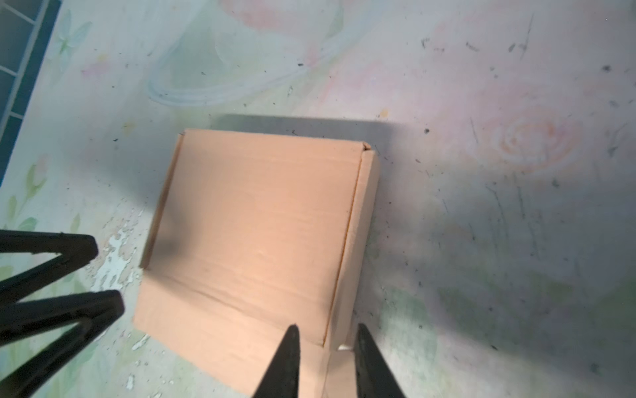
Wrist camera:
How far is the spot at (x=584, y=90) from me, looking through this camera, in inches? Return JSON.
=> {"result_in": 5.0}
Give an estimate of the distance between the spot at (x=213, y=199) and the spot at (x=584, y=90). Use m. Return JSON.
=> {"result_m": 0.233}
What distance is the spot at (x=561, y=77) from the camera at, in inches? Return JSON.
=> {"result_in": 5.2}
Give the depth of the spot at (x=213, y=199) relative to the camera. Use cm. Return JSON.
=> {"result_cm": 15.3}
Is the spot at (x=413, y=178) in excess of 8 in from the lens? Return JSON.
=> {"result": false}
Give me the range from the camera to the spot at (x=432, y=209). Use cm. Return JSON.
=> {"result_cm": 14.5}
